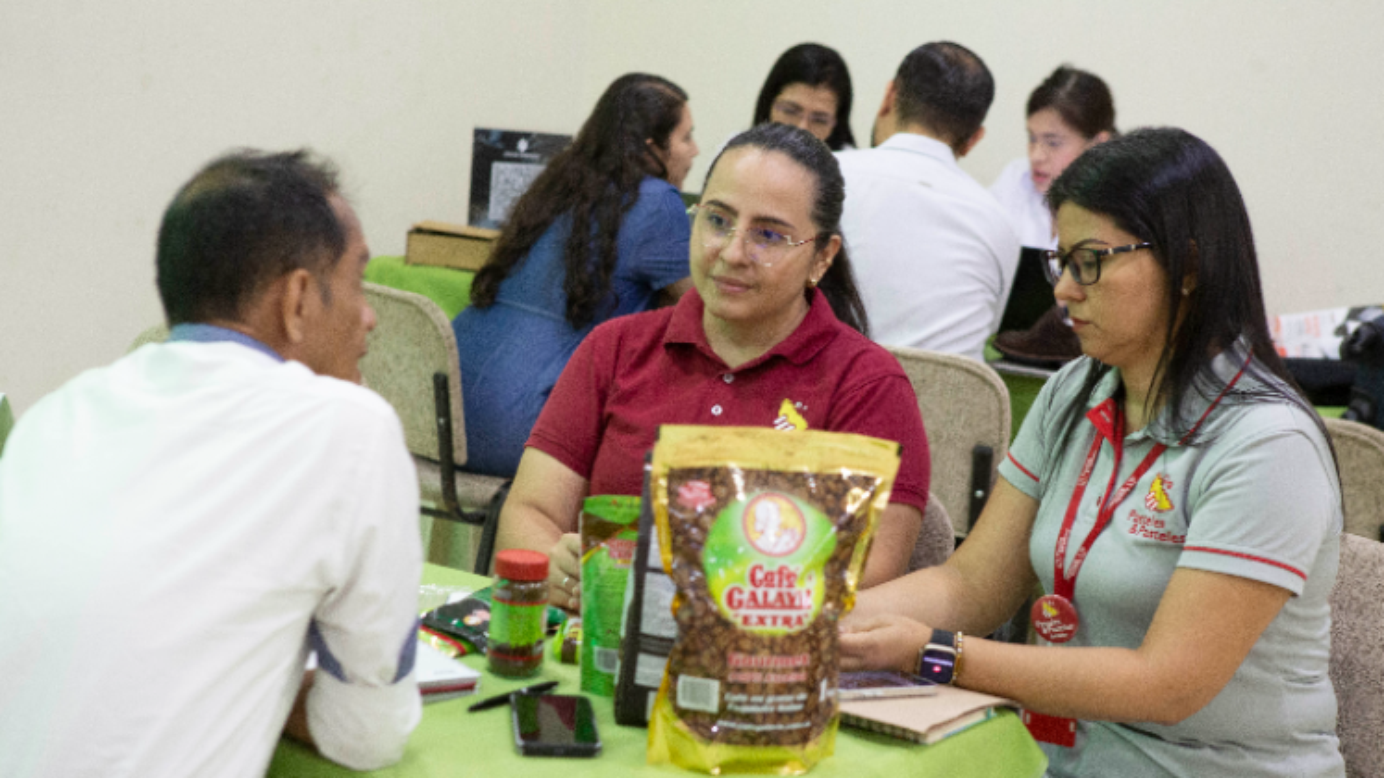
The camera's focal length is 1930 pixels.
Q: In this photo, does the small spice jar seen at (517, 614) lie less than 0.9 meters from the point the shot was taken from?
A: Nope.
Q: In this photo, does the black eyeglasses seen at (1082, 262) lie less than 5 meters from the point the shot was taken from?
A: Yep.
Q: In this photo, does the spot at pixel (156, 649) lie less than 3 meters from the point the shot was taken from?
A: Yep.
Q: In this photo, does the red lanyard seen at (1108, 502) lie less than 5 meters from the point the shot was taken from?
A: Yep.
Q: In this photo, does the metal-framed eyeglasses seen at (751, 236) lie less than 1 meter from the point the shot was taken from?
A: Nope.
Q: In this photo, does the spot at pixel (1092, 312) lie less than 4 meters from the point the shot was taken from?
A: Yep.
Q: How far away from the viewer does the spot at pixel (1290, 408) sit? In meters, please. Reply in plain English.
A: Along the camera's viewing axis, the spot at pixel (1290, 408) is 2.03 meters out.
